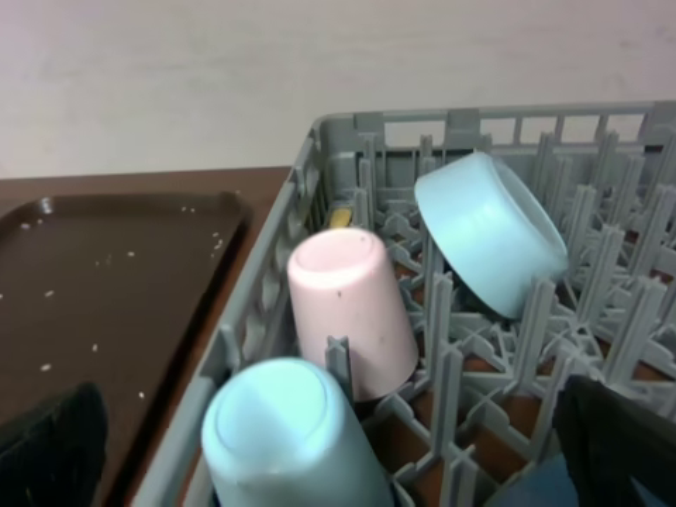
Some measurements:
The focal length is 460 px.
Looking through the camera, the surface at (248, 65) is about 0.549 meters away.
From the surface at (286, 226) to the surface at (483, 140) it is 0.253 meters.
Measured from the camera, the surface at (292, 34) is 0.527 meters away.
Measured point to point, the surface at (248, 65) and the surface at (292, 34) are 0.065 meters apart.
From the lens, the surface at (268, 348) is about 0.265 meters away.
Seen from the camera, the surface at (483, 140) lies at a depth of 0.468 meters.
